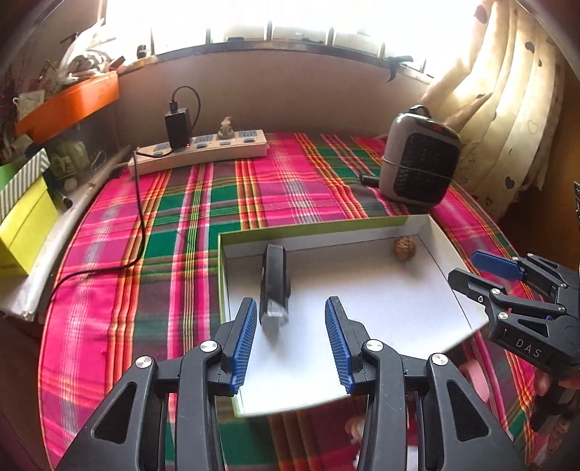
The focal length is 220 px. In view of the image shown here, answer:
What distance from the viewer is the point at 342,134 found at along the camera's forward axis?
0.48m

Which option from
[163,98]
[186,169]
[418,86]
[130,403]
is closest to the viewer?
[130,403]

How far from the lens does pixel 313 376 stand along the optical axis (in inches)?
5.76

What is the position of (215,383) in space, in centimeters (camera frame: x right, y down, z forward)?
(-2.6, 4.7, 6.3)

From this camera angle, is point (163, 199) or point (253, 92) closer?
point (163, 199)

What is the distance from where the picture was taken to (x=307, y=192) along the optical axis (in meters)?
0.30

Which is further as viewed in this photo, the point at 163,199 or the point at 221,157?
the point at 221,157

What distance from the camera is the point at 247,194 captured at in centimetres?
28.4

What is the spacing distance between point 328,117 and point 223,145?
0.29m

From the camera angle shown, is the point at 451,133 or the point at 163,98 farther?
the point at 163,98

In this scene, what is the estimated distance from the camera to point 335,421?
0.12 meters

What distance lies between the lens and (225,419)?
0.12 metres

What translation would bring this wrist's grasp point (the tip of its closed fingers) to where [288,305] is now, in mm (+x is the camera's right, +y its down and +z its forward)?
(-1, 15, 55)

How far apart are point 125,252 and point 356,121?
0.56 meters

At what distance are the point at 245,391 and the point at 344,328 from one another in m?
0.10

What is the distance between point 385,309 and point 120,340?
24.4 cm

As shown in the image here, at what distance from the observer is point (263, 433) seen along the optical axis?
0.12 meters

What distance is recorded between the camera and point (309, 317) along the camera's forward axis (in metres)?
0.18

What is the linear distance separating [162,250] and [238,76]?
0.41 m

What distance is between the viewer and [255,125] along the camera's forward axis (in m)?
0.47

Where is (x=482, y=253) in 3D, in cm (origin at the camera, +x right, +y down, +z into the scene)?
(18.1, 0.6, 15.3)

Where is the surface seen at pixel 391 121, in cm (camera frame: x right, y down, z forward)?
(27.2, -33.7, 48.8)

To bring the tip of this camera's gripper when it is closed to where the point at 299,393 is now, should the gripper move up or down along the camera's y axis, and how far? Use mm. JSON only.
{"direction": "down", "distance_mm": 72}

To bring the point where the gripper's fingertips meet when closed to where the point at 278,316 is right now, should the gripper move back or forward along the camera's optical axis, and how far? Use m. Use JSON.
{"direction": "forward", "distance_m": 0.022}

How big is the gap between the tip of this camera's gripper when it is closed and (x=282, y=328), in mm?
52

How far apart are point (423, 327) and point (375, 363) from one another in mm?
147

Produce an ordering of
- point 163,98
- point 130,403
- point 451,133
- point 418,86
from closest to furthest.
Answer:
1. point 130,403
2. point 451,133
3. point 163,98
4. point 418,86
